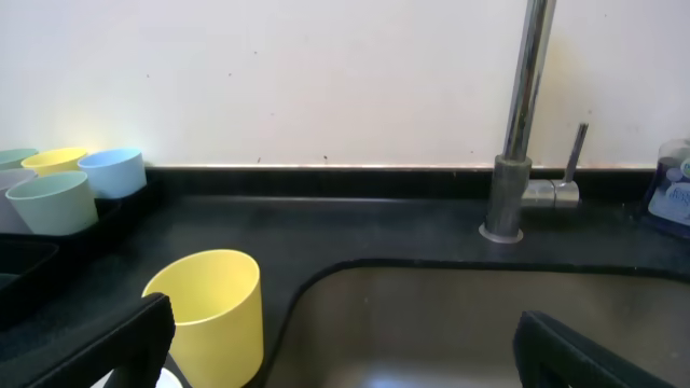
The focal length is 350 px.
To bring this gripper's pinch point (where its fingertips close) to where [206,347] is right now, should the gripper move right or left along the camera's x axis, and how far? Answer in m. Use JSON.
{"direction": "left", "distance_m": 0.084}

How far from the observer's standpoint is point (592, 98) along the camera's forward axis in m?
0.449

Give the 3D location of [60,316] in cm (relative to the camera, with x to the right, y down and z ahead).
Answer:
(-26.6, 11.2, 33.0)

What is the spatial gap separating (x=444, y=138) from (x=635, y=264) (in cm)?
25.0

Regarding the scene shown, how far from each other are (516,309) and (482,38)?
319 mm

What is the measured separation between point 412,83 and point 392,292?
261mm

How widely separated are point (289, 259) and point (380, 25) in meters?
0.299

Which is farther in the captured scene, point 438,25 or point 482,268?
point 438,25

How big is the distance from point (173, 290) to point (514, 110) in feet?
1.146

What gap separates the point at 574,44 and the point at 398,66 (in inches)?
8.41

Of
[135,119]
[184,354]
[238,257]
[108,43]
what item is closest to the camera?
[184,354]

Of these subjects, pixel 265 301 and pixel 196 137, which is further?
pixel 196 137

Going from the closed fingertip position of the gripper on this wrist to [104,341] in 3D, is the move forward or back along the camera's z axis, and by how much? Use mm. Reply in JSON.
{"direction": "back", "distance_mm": 26}

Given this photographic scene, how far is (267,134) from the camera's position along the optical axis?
49.7cm

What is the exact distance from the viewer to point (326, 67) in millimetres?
454

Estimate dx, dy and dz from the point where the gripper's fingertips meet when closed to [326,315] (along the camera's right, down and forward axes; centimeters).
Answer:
(-1.9, 9.1, 27.8)

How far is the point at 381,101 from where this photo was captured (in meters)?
0.464

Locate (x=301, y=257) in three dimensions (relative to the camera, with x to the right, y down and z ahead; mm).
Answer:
(-47, 66, 394)

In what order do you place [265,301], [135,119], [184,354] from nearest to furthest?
[184,354]
[265,301]
[135,119]

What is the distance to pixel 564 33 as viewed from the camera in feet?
1.388

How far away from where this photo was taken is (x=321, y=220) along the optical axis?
46.0 centimetres

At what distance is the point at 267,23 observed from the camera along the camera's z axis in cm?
43.9

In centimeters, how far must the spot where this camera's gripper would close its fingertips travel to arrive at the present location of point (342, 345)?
33.4

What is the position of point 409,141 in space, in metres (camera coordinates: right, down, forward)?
(0.090, -0.076, 0.481)

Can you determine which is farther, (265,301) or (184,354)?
(265,301)

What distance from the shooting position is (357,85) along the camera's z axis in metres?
0.459

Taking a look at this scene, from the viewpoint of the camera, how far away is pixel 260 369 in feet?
0.874
